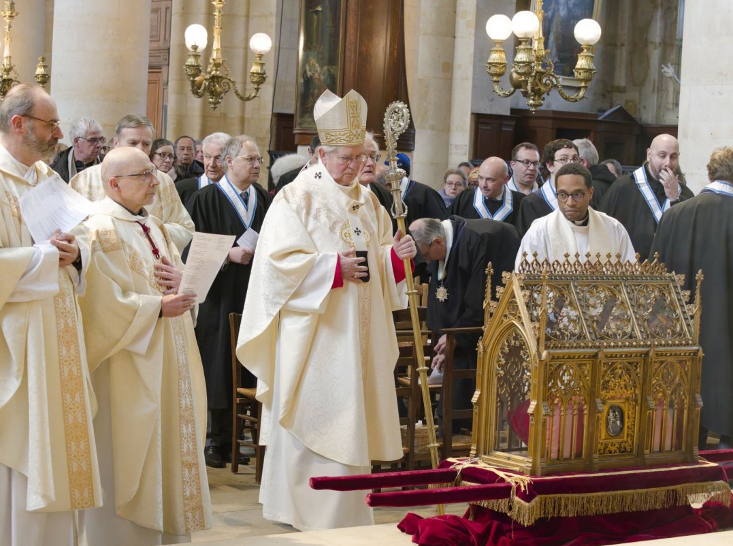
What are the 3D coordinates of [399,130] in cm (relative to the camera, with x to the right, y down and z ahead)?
(16, -69, 571)

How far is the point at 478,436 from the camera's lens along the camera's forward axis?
4250 millimetres

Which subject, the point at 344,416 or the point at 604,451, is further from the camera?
the point at 344,416

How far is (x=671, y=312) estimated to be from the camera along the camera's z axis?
174 inches

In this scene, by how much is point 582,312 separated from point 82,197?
1.97 meters

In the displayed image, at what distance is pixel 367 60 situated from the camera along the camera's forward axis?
29.2 feet

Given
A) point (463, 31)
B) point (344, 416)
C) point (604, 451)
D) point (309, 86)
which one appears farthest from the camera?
point (463, 31)

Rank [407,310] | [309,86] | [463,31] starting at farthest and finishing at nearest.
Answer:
[463,31] → [309,86] → [407,310]

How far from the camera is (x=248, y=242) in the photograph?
7227mm

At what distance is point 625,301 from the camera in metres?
4.32

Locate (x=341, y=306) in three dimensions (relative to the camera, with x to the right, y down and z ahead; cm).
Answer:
(-12, 16, 565)

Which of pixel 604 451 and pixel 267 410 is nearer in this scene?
pixel 604 451

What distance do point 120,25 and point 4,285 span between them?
6615 mm

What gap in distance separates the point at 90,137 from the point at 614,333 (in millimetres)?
4874

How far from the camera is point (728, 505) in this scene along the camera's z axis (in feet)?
14.2

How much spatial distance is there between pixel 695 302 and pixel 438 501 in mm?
1336

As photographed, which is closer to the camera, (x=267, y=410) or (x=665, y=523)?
(x=665, y=523)

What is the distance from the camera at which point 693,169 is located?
803 centimetres

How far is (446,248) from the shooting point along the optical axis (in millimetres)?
7191

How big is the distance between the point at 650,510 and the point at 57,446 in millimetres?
2201

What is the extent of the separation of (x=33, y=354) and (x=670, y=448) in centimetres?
240

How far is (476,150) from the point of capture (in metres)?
17.9

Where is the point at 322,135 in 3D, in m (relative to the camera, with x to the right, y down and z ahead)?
(-0.21, -0.66, 5.67)
